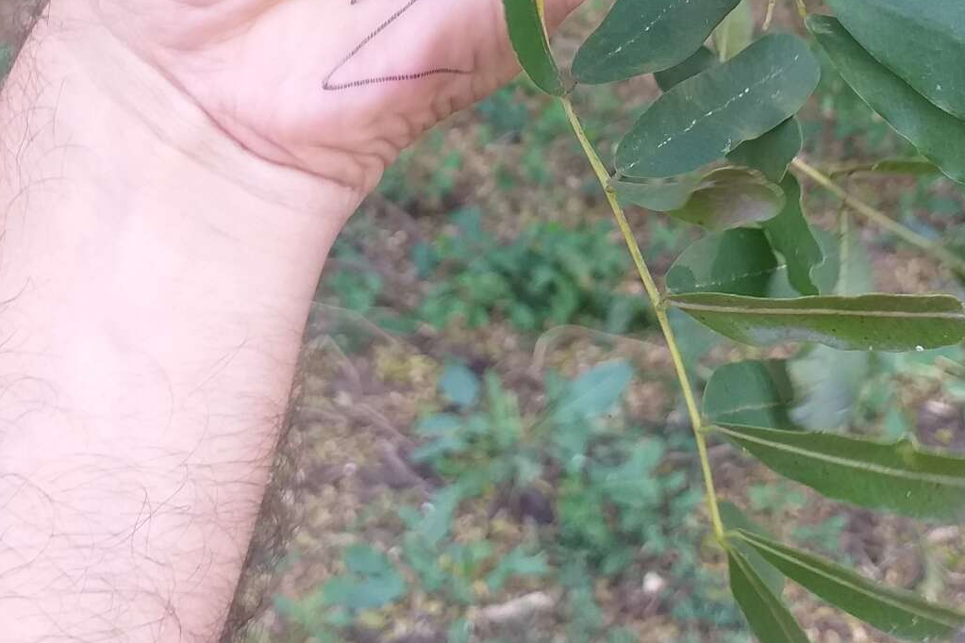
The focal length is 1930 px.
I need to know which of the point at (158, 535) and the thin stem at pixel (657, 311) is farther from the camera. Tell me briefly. The point at (158, 535) is further.
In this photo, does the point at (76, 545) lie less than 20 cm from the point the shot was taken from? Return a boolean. False
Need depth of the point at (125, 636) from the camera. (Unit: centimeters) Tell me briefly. 54 cm from the camera.
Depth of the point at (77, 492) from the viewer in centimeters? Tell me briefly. Looks like 56 cm.
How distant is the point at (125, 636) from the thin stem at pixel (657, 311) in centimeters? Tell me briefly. About 26 cm.
